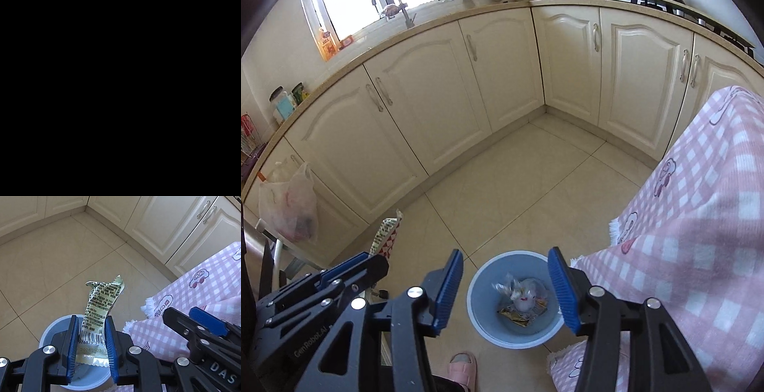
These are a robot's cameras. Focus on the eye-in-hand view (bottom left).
measured depth of the tiled floor at pixel column 39, row 268 ... 80.1 cm
depth of the wrapper at pixel column 99, row 311 ... 12.5 cm
distance between the tiled floor at pixel column 39, row 268 and the wrapper at pixel column 99, row 311 ... 81.9 cm
